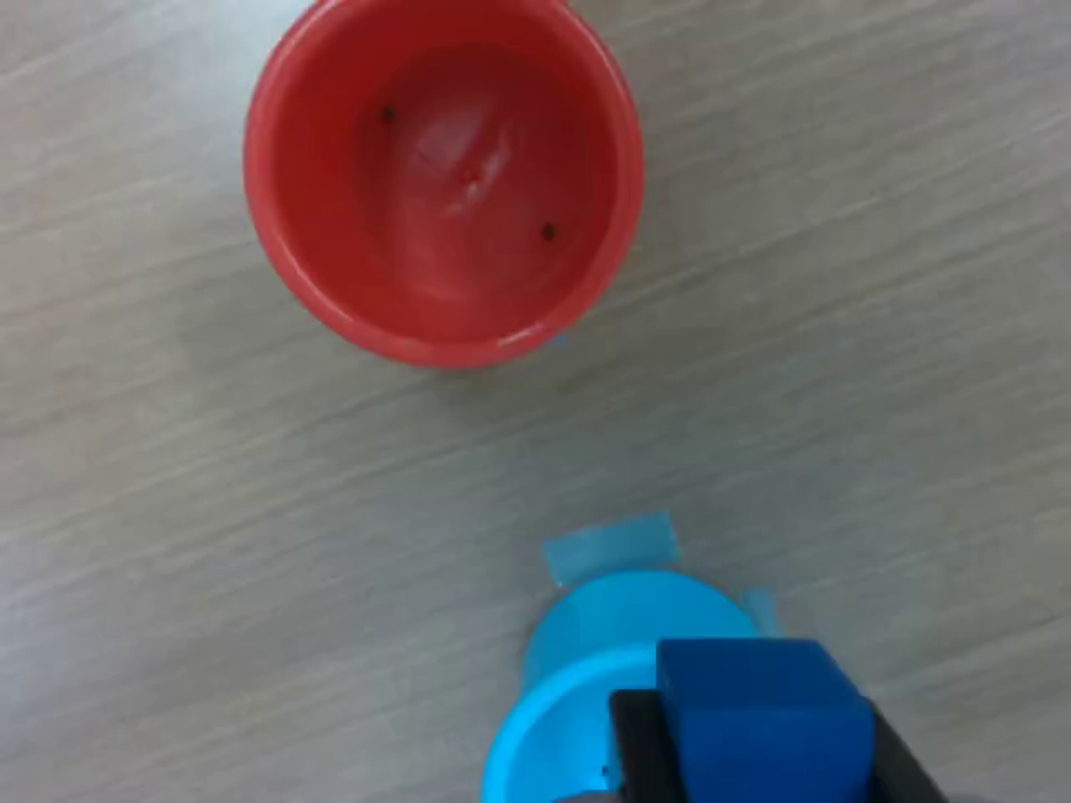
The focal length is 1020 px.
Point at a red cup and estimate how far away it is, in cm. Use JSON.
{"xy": [444, 151], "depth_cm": 31.2}
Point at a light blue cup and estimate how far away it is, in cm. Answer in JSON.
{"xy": [589, 651], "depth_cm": 27.9}
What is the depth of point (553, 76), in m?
0.290
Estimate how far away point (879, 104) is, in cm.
30.9
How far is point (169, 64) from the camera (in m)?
0.313
